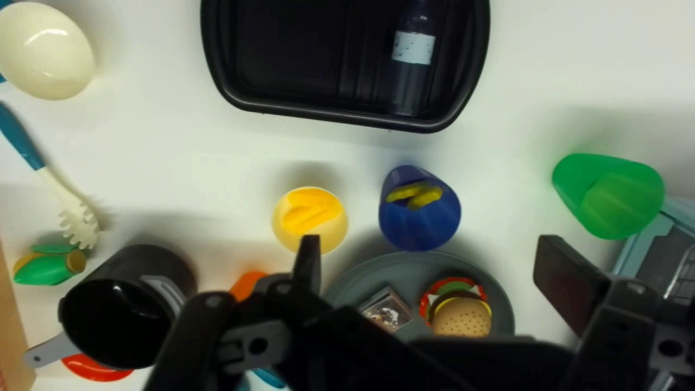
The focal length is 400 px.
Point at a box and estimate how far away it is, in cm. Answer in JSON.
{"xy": [387, 309], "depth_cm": 48.1}
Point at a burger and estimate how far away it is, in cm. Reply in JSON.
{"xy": [461, 315], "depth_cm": 44.3}
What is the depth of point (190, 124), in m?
0.412
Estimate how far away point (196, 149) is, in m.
0.422
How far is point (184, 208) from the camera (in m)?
0.449
